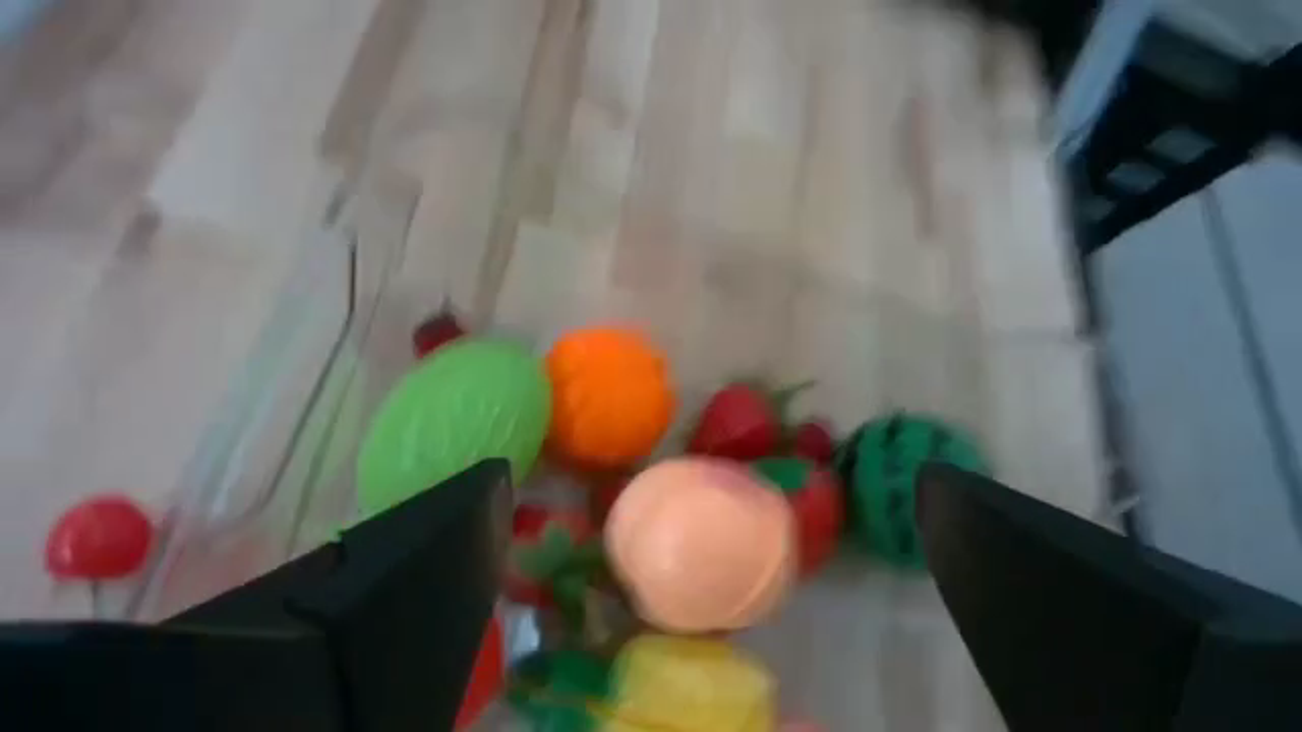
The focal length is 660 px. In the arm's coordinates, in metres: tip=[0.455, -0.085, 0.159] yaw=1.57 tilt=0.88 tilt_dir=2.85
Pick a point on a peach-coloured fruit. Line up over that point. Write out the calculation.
Peach-coloured fruit: pixel (698, 543)
Spot straight below the gripper: (566, 596)
Offset right in the image ≈ 0.026 m
Offset up in the image ≈ 0.009 m
Image right, in the arm's axes = (cos(yaw), sin(yaw)) = (cos(1.57), sin(1.57)) = (0.001, 1.000)
Image up, in the arm's axes = (-sin(yaw), cos(yaw)) = (-1.000, 0.001)
Move = offset right · image right + offset up · image up = 0.026 · (0.001, 1.000) + 0.009 · (-1.000, 0.001) = (-0.009, 0.026) m
Target = tip + move = (0.455, -0.085) + (-0.009, 0.026) = (0.446, -0.059) m
Length of the move = √((-0.009)² + 0.026²) = 0.028 m
Lined up before moving (within 0.02 m)? 0.028 ≥ 0.02, so no
